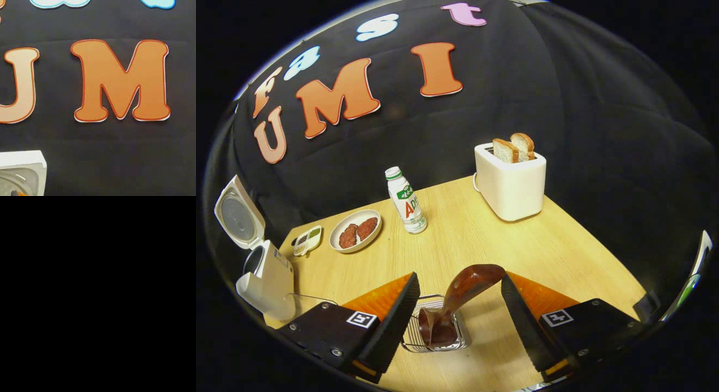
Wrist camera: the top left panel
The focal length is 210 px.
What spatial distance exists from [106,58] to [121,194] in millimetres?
576

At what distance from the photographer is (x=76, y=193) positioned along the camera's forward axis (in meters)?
0.777

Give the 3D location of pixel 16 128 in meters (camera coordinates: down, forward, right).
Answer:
(0.136, 0.762, -0.315)

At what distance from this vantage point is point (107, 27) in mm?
733

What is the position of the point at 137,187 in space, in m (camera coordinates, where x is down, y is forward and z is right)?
(0.371, 0.776, 0.202)

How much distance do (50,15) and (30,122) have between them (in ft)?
1.532

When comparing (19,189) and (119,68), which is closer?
(19,189)

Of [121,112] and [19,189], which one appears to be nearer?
[19,189]

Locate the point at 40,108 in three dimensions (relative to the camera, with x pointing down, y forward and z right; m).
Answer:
(0.046, 0.754, -0.216)

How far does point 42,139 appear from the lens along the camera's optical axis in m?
0.762

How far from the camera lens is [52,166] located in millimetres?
771

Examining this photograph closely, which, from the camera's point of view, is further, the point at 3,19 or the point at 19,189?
the point at 3,19

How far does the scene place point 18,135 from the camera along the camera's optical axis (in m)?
0.763

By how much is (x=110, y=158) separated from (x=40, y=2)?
70.7cm

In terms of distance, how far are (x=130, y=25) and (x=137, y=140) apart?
447mm

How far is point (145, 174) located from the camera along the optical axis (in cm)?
77.0

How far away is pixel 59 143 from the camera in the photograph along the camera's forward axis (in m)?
0.764

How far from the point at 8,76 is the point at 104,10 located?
47.7cm

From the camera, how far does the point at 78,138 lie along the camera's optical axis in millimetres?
763

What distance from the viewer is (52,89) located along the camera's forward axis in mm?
748

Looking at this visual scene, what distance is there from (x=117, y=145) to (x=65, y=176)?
244 millimetres
